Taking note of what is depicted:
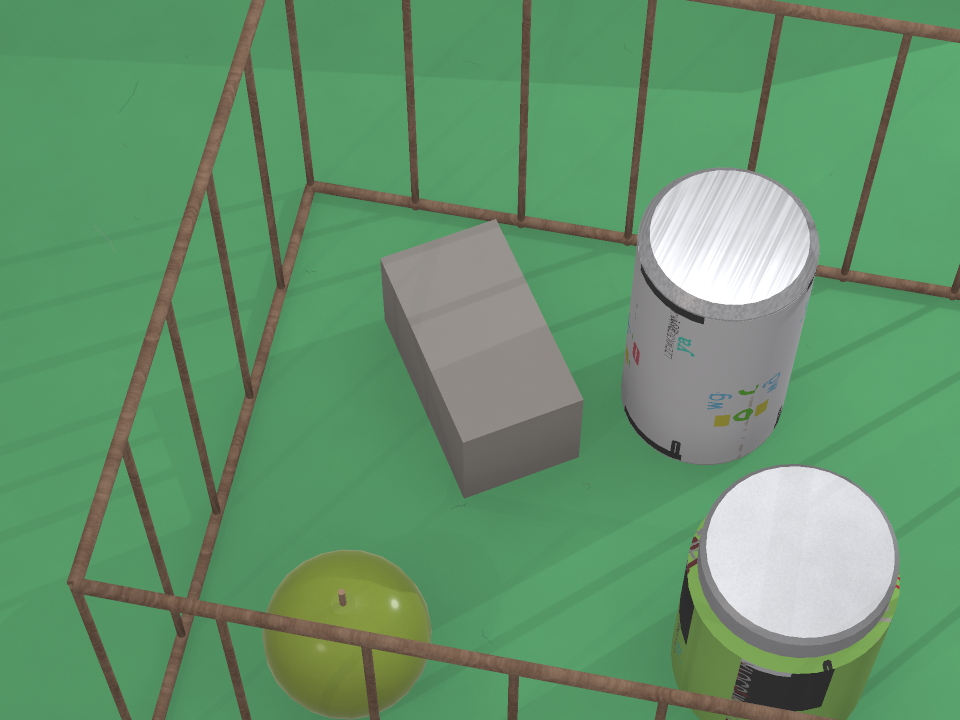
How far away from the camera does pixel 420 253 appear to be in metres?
0.894

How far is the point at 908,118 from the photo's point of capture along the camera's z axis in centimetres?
98.6

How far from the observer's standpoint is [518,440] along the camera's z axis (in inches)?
34.20

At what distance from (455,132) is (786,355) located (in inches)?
8.36

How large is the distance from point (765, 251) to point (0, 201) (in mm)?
349

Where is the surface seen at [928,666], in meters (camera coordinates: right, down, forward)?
(0.172, 0.118, 0.858)

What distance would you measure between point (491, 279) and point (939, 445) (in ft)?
0.637

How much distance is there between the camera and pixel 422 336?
2.871 feet

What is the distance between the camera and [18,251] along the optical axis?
95.2 cm

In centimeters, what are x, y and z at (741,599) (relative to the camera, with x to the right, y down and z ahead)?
(8.9, 8.1, 76.1)

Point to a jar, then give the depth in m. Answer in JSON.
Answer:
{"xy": [787, 593], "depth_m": 0.762}

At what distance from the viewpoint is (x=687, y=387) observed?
0.845 meters

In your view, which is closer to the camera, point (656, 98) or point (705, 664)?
point (705, 664)

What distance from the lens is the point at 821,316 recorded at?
93.6 cm

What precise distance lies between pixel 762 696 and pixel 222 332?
28.2 cm

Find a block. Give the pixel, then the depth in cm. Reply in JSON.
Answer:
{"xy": [481, 358], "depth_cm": 87.0}

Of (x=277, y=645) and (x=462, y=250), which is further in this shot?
(x=462, y=250)

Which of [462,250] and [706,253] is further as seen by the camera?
[462,250]

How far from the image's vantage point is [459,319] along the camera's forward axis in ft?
2.883
